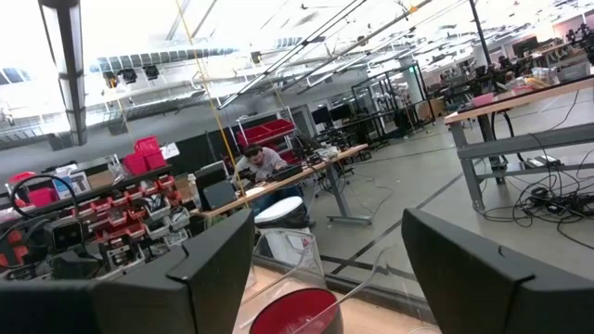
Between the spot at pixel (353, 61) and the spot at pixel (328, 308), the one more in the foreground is the spot at pixel (328, 308).
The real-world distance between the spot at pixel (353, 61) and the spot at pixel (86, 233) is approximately 5.16 metres.
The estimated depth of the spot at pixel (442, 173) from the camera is 3.63 metres.
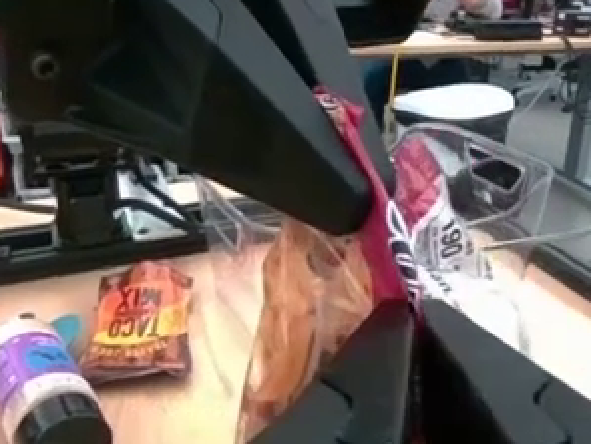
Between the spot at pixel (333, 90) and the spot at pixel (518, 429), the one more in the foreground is the spot at pixel (518, 429).
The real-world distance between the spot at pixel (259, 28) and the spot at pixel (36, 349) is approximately 0.32 metres.
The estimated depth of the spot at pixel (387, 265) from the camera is 0.11 metres.
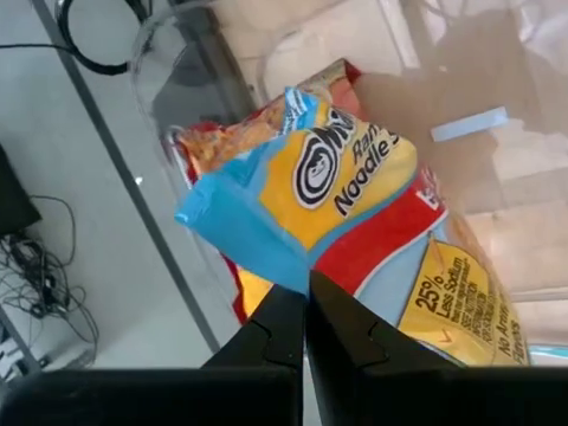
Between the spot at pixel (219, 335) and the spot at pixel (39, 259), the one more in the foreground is the spot at pixel (219, 335).
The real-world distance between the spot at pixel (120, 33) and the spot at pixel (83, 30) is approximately 0.15 metres.
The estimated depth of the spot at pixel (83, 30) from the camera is 1.25 metres.
